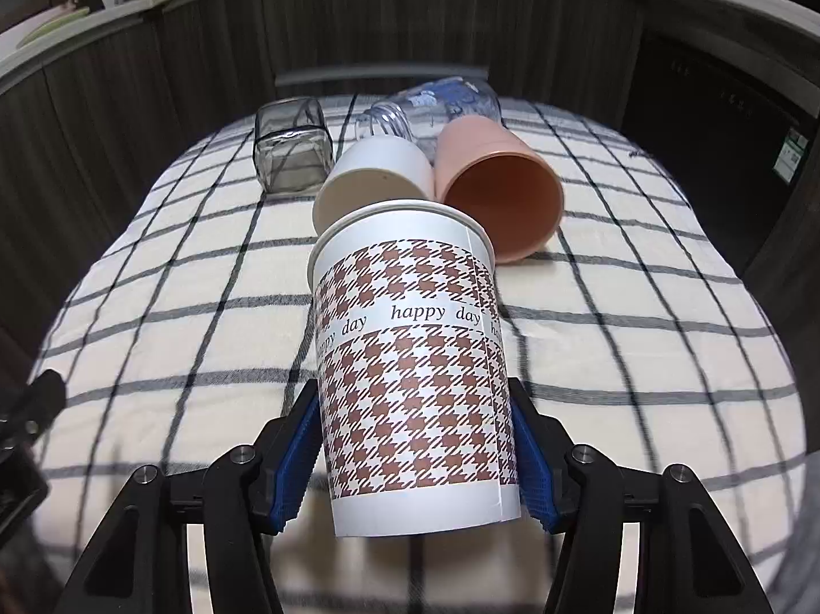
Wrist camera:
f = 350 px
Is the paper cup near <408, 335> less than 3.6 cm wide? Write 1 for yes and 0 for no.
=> 0
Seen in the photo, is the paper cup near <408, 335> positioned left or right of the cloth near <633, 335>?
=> left
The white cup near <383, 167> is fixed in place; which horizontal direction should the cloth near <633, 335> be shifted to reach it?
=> left
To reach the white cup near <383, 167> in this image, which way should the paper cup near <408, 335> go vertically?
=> up
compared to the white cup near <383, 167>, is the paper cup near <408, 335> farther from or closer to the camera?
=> closer
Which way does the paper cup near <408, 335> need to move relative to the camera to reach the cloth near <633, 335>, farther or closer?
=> farther
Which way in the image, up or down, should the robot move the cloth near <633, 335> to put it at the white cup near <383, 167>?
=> up
